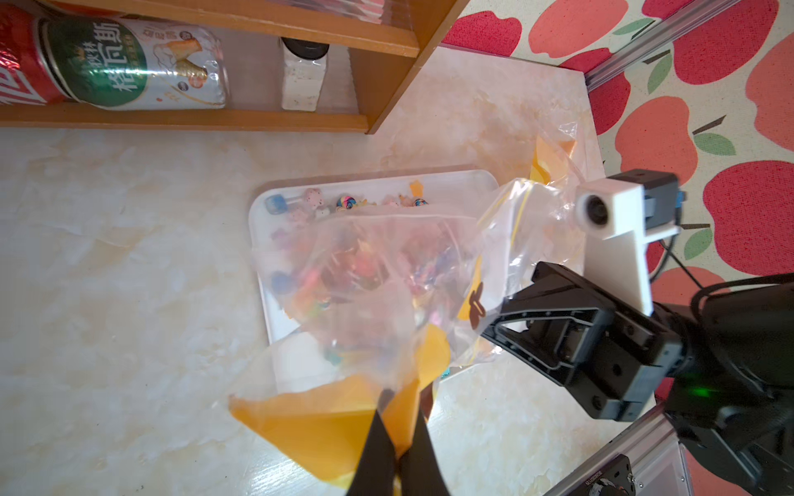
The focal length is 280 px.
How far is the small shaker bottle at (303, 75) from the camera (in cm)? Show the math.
Physical size: about 3.7 cm
Edges: (284, 73), (323, 77)
Size in pixels = sqrt((323 - 284)^2 + (77 - 73)^2) = 39 px
Distance = focal length * physical size / size in pixels = 280 * 3.7 / 39 = 26.6 cm
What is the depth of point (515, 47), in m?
0.547
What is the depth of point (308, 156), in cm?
35.3
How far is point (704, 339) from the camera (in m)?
0.186
